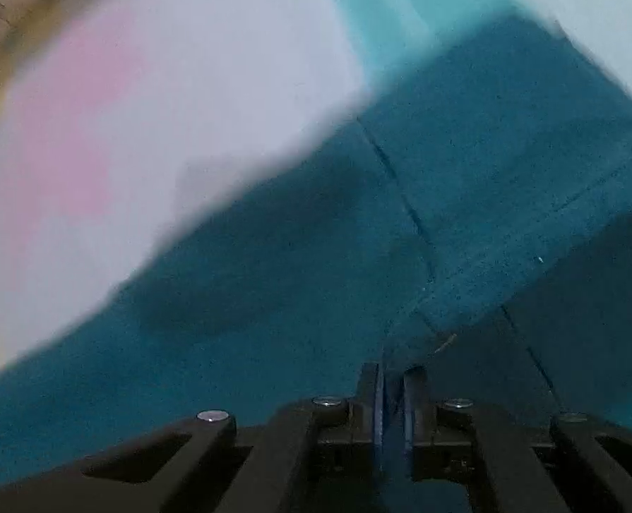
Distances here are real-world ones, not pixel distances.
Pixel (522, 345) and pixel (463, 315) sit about 8.8 centimeters from each other.
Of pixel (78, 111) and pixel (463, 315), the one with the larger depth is pixel (78, 111).
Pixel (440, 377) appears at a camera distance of 21.8 centimeters.
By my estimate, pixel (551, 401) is 19.8 centimeters from the camera.
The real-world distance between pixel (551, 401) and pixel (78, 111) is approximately 46.5 centimeters.
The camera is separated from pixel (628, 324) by 19.5 centimeters.
